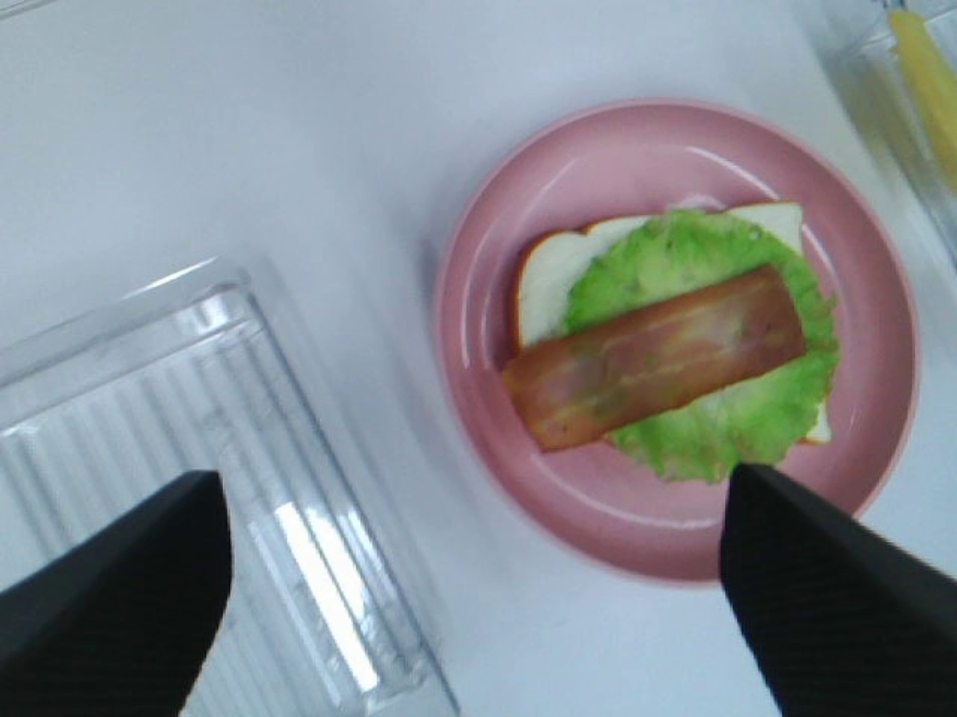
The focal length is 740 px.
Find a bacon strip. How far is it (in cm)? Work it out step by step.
Position in the image: (646, 362)
Endpoints: (516, 409), (795, 312)
Size in pixels = √((795 − 516)² + (409 − 312)²) = 295 px
Real size ≈ 12.1 cm
Depth = focal length × real size / size in pixels = 740 × 12.1 / 295 = 30.4 cm
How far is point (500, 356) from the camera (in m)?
0.323
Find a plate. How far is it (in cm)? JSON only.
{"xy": [643, 156], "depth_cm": 33.9}
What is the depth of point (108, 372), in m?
0.315
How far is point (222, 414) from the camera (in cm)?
31.7
